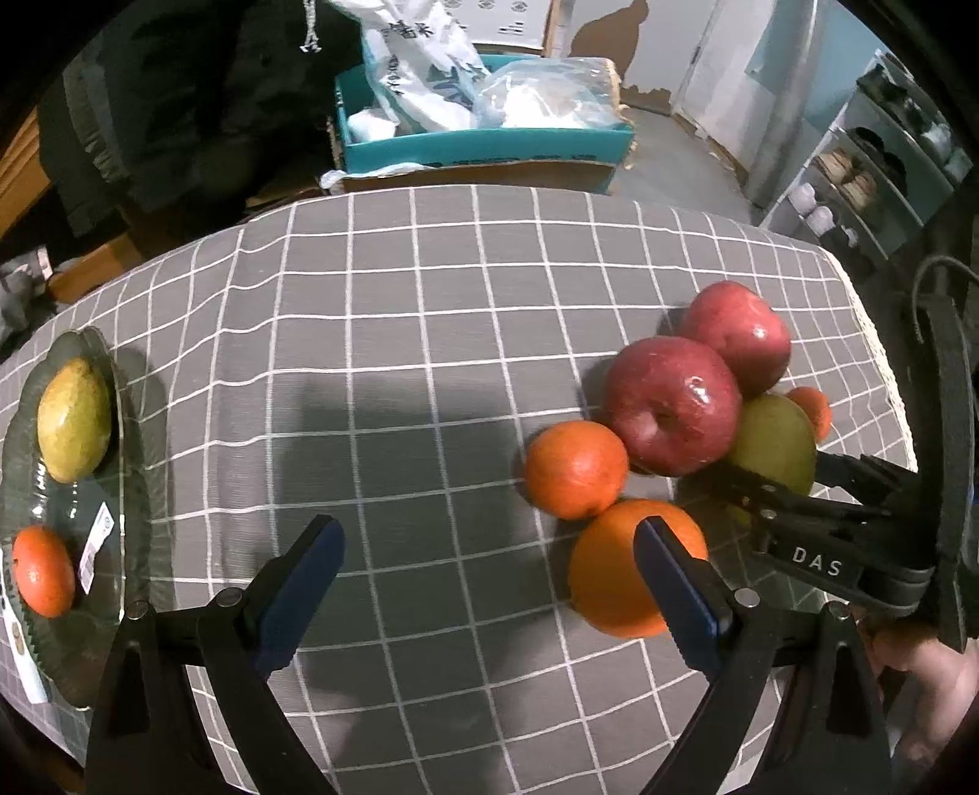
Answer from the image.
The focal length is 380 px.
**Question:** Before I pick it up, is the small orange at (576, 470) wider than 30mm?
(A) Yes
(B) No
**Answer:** A

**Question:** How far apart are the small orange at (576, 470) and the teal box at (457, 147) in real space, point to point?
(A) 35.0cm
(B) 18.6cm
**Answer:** A

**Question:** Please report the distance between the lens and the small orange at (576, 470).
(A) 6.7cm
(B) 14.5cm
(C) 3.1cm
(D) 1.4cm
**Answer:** B

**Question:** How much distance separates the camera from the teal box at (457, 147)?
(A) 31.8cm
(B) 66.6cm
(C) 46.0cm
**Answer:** A

